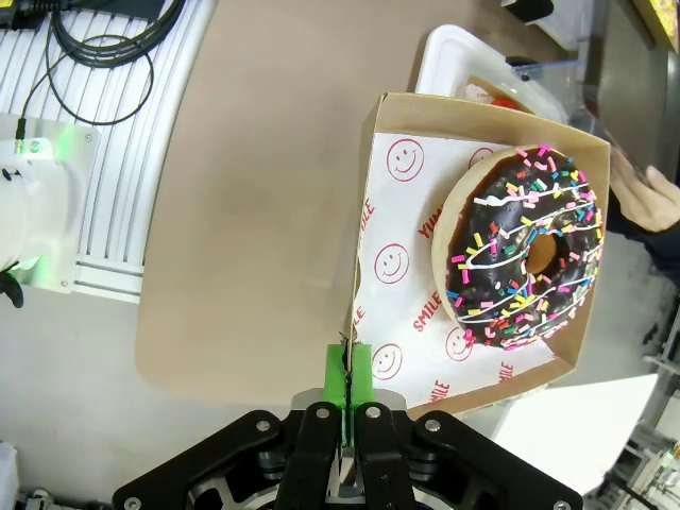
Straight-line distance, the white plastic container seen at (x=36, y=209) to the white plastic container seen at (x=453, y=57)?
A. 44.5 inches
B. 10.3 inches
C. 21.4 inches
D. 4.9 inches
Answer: C
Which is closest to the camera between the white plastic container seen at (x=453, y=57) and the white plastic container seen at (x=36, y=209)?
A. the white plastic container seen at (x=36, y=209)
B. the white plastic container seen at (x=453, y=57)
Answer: A
